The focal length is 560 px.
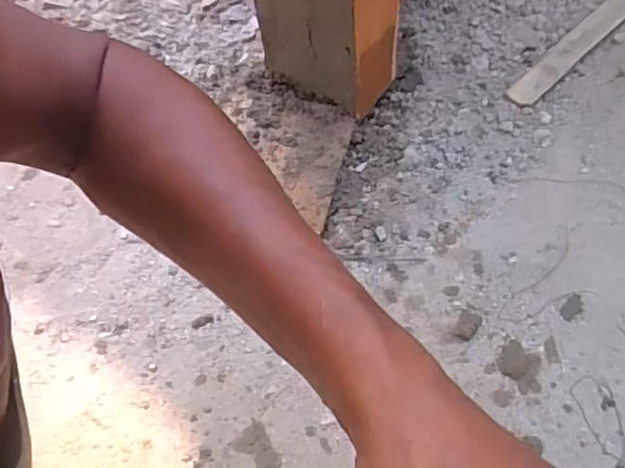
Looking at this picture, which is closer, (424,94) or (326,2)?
(326,2)

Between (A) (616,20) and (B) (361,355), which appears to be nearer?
(B) (361,355)

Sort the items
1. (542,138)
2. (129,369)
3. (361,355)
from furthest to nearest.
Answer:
(542,138), (129,369), (361,355)

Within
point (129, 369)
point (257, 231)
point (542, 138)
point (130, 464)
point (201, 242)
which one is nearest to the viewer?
point (257, 231)

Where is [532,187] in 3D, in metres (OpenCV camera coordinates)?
(0.273, -0.056, 0.696)

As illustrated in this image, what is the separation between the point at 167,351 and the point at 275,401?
131 mm

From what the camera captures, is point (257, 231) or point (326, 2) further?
point (326, 2)

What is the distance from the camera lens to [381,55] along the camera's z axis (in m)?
0.732

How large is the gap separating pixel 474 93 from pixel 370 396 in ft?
2.196

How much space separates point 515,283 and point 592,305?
3.39 inches

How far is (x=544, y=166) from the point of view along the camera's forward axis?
28.03 inches

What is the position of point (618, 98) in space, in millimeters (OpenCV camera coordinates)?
(409, -180, 757)

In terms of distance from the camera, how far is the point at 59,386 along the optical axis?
1.920 feet

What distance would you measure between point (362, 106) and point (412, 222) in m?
0.181

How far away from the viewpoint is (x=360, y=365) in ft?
0.630

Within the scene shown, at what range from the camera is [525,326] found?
60.8 cm

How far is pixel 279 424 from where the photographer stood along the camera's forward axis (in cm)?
55.8

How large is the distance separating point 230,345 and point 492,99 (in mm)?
481

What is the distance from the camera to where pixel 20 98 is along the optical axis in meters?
0.248

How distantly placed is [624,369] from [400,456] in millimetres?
506

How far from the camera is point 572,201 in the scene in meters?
0.677

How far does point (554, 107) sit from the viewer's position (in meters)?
0.764

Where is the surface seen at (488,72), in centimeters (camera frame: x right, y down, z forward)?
(24.7, -22.3, 80.2)
